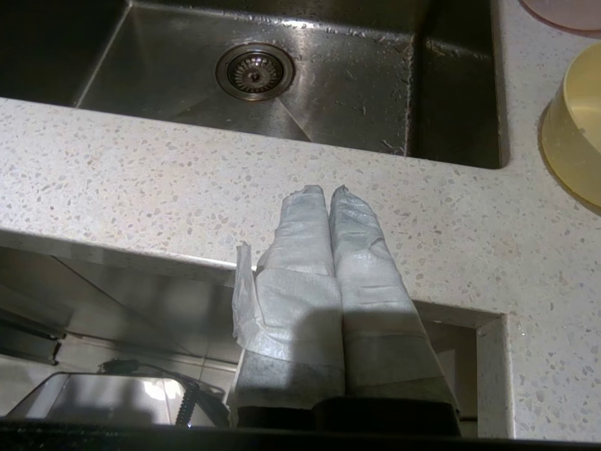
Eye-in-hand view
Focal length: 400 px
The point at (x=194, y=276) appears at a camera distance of 9.8 inches.
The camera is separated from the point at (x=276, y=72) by 22.2 inches.
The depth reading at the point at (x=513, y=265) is 9.0 inches.
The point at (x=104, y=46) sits 22.2 inches from the camera.
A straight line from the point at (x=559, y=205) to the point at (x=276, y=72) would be 16.7 inches long.
